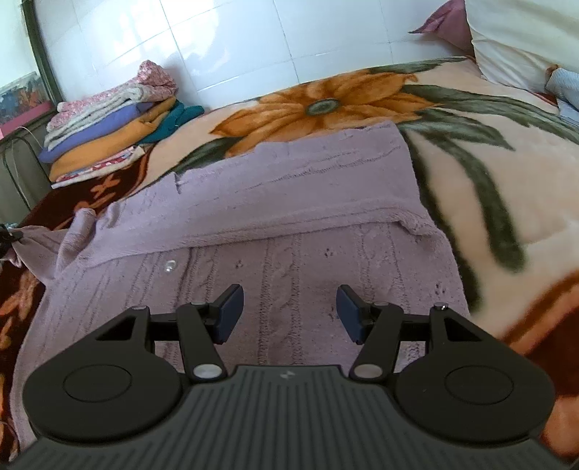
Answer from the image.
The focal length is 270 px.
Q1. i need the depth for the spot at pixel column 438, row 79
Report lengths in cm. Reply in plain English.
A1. The spot at pixel column 438, row 79 is at a depth of 49.5 cm.

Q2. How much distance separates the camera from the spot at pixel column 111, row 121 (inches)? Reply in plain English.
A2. From the lens, the spot at pixel column 111, row 121 is about 22.7 in away.

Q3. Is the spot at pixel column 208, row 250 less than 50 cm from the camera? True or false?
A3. true

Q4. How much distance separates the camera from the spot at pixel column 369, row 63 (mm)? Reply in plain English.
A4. Measured from the camera, the spot at pixel column 369, row 63 is 727 mm away.

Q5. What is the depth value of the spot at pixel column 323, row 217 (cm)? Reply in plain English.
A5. The spot at pixel column 323, row 217 lies at roughly 21.3 cm from the camera.

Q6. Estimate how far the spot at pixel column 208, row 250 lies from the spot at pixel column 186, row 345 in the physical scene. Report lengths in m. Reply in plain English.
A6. The direct distance between the spot at pixel column 186, row 345 and the spot at pixel column 208, row 250 works out to 0.173 m.

